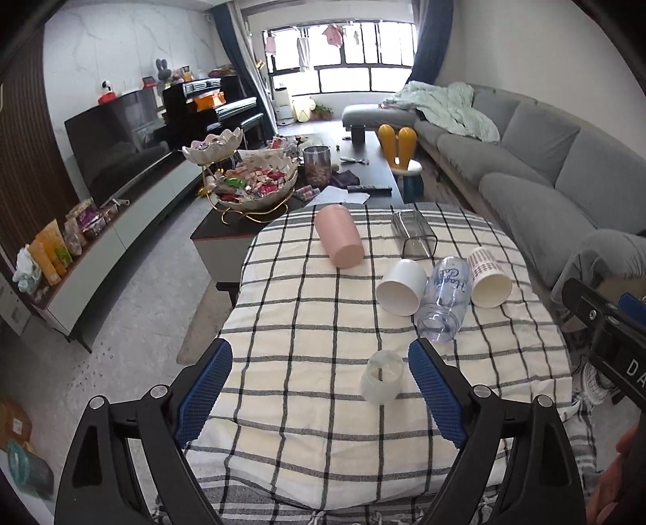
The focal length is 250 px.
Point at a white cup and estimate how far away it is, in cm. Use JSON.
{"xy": [400, 290], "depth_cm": 32.5}
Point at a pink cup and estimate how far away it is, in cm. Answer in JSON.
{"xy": [339, 236], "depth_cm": 41.1}
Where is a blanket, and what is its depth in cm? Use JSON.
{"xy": [447, 108], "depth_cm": 164.9}
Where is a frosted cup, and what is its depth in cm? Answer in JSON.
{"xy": [386, 391], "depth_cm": 25.5}
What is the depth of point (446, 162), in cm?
144.1
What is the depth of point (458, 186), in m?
1.307
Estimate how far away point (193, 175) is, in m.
1.834
